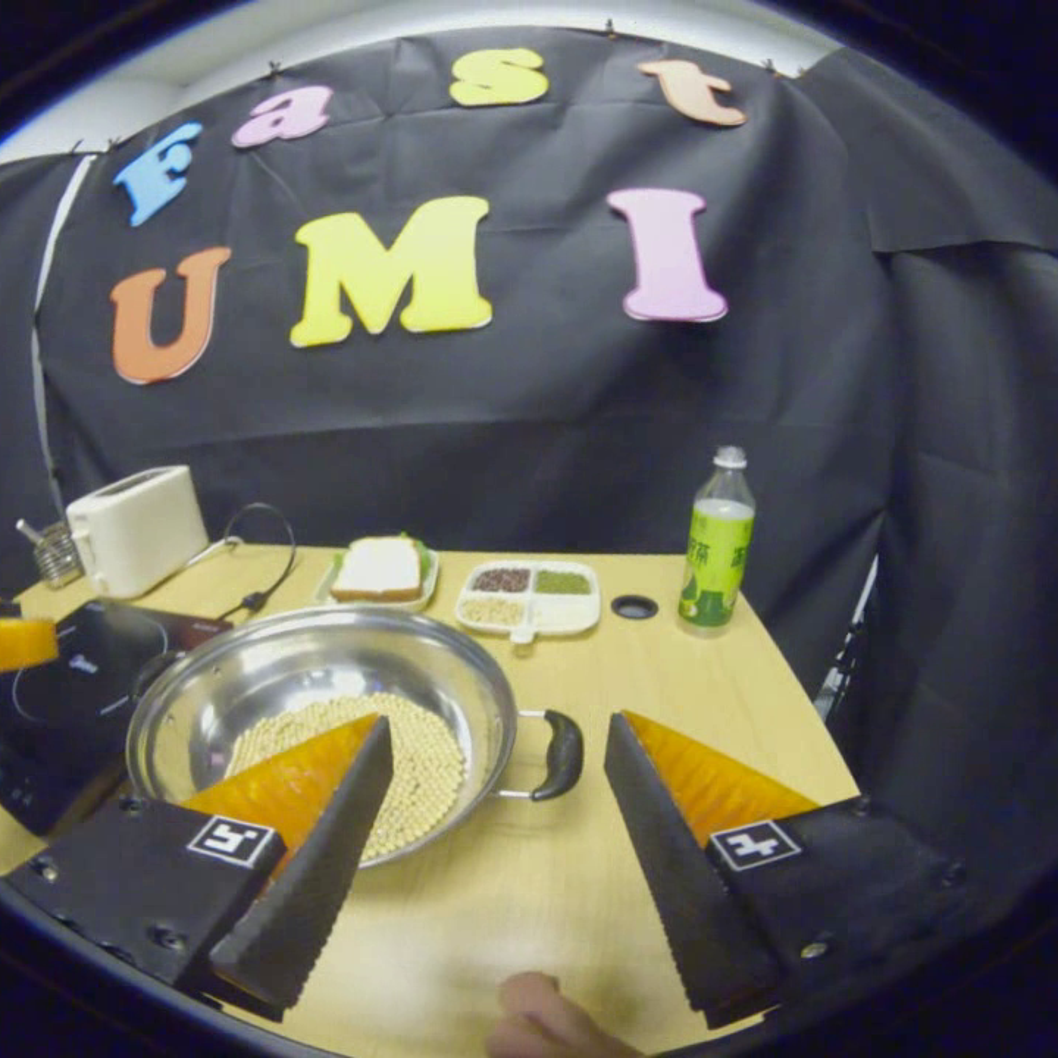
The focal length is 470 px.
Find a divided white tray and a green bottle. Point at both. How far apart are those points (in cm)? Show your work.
Divided white tray: at (550, 614), depth ≈ 49.3 cm
Green bottle: at (726, 504), depth ≈ 40.4 cm
Difference across the image ≈ 20.3 cm
Depth difference = 49.3 - 40.4 = 8.9 cm
Total distance = sqrt(difference across the image^2 + depth difference^2) = sqrt(20.3^2 + 8.9^2) = 22.2 cm
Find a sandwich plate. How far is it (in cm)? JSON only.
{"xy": [322, 592], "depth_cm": 56.2}
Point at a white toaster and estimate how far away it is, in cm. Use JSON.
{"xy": [138, 534], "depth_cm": 53.1}
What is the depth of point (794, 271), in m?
0.544
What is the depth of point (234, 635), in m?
0.348
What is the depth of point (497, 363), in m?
0.682
